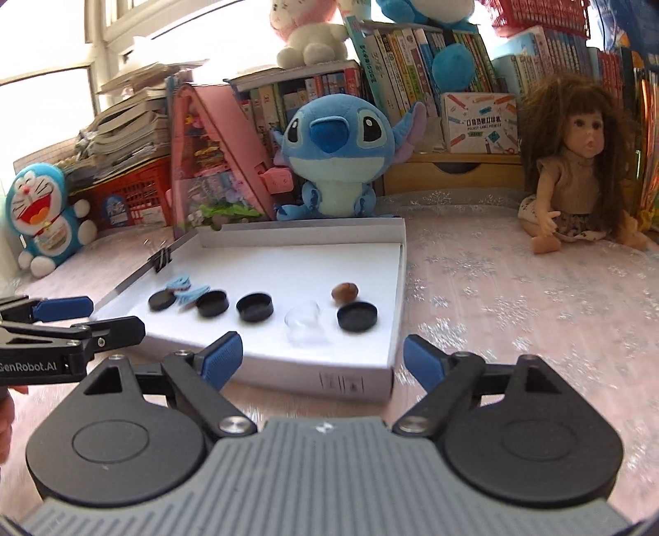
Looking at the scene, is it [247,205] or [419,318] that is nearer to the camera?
[419,318]

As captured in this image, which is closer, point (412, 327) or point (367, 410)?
point (367, 410)

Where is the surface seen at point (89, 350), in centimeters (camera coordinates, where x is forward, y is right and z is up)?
(12.8, -13.1, -4.9)

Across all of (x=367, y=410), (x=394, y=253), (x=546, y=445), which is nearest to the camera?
(x=546, y=445)

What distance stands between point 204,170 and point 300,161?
15.3 centimetres

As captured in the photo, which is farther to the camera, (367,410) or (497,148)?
(497,148)

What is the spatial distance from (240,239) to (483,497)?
1.363 ft

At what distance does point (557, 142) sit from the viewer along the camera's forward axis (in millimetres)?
290

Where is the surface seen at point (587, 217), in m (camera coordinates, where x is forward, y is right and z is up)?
(0.303, 0.360, 0.062)

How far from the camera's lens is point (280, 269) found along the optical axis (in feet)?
1.143

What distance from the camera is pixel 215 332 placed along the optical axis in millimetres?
261

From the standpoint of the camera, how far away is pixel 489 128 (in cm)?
39.1

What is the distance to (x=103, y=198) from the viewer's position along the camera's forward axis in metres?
0.562

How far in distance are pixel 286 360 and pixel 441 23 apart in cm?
56.1

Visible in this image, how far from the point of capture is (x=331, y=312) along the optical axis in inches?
10.50

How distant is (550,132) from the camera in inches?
11.24

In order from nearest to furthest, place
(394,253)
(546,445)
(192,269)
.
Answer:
(546,445)
(394,253)
(192,269)

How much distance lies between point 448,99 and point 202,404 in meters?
0.477

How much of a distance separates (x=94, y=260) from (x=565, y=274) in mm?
736

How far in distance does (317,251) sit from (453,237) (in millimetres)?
170

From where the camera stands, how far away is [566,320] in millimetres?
202

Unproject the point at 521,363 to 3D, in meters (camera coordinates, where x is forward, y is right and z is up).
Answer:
(0.076, 0.060, -0.031)

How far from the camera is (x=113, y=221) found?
0.589 m
